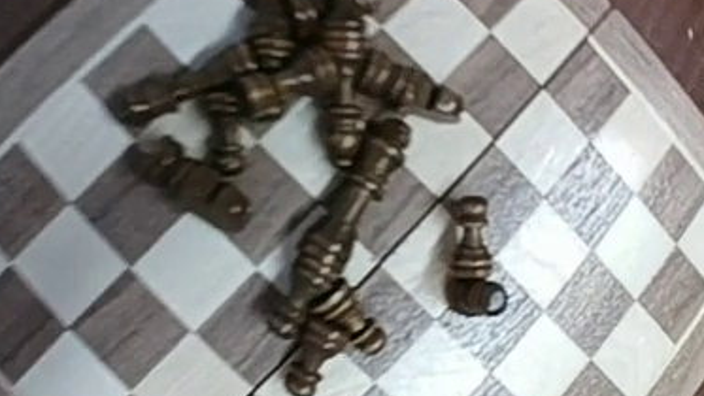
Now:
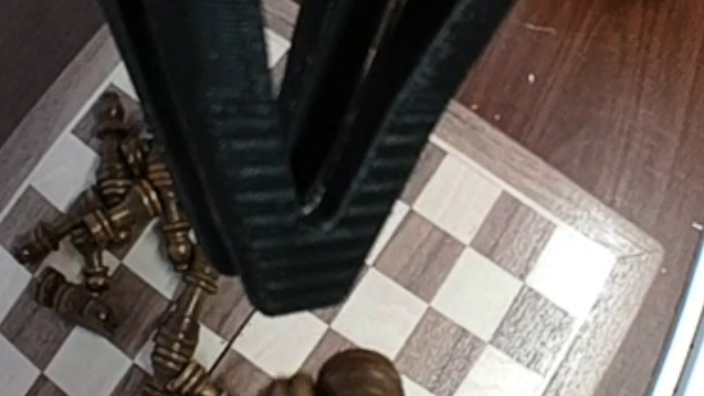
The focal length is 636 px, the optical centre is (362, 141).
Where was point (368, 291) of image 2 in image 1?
[538, 224]
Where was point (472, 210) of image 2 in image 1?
[644, 159]
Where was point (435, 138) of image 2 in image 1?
[620, 72]
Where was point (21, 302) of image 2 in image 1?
[112, 173]
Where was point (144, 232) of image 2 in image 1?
[293, 111]
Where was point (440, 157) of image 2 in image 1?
[623, 94]
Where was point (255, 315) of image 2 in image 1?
[414, 233]
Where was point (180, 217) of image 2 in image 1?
[352, 102]
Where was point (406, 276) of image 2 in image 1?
[575, 214]
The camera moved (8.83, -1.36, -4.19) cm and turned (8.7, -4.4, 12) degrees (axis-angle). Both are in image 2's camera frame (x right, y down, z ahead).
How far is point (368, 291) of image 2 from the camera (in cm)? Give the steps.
Match in image 1: (538, 224)
Lens distortion: small
With the camera's turn undone = (538, 224) rotated by (-8.7, 4.4, -12) degrees = (622, 281)
Parallax in x = 622 - 368 = 254 px
Pixels from centre = 622 - 362 = 260 px
Depth = (focal length * move right - pixels from centre * move ahead) / parallax = (636 * 8.83 - 260 * (-4.19)) / 254 = (5615.88 - (-1089.4)) / 254 = 6705.28 / 254 = 26.4 cm
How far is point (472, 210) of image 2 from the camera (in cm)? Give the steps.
Match in image 1: (644, 159)
Lens distortion: too large to triangulate
Estimated depth ~ 27.3 cm
